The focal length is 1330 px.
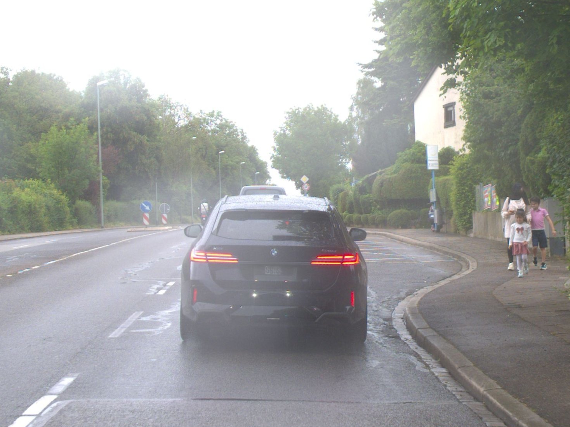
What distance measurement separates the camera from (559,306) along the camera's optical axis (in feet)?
52.7

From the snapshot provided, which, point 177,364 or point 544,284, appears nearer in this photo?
point 177,364

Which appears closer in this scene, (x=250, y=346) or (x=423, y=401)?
(x=423, y=401)

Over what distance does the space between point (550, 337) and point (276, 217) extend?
9.81ft

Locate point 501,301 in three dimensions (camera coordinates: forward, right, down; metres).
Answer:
(17.55, 2.85, 1.15)

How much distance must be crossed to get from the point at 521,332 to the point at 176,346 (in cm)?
370

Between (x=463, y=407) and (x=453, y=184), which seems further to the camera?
(x=453, y=184)

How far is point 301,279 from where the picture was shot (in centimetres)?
1232

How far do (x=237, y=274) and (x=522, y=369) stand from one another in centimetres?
282

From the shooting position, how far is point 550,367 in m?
11.2

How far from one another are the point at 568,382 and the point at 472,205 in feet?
114

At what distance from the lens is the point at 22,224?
2693 inches

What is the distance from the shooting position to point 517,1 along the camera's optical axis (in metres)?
14.8

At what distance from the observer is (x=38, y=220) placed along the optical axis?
7246cm

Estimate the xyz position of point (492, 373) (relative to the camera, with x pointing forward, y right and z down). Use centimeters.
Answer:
(1120, 175, 134)

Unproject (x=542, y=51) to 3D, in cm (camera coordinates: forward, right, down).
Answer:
(1593, 308, -193)

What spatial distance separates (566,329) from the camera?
13902 mm

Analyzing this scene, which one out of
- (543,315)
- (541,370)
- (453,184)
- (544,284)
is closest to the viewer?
(541,370)

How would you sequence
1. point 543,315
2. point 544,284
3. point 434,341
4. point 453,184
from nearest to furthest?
point 434,341 < point 543,315 < point 544,284 < point 453,184

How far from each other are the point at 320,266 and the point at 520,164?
21.1 m

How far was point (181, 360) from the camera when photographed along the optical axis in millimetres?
12311

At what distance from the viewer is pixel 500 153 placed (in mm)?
38252

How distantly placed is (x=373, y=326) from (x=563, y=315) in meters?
3.58
